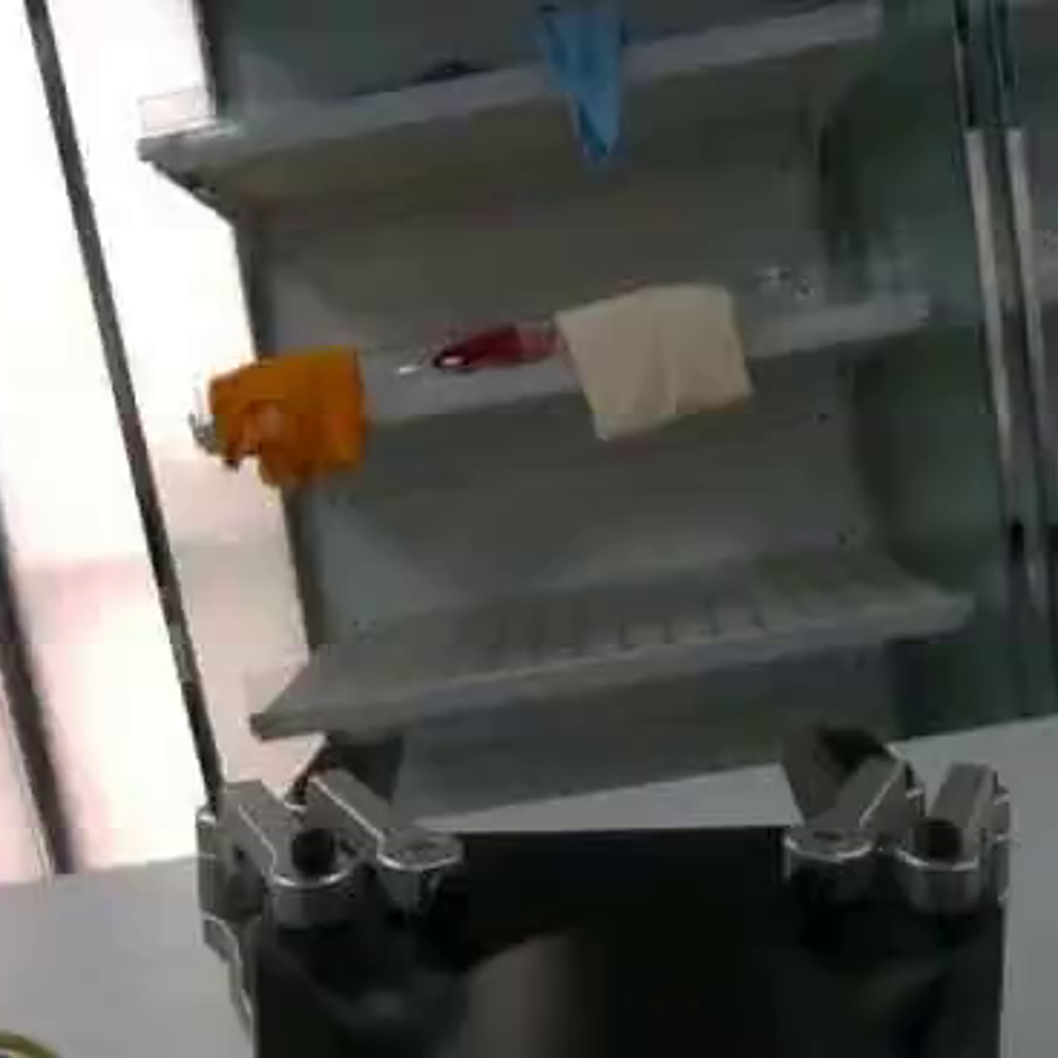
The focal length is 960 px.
width of the fabric seen at (654, 340) in scene: 19.2 cm
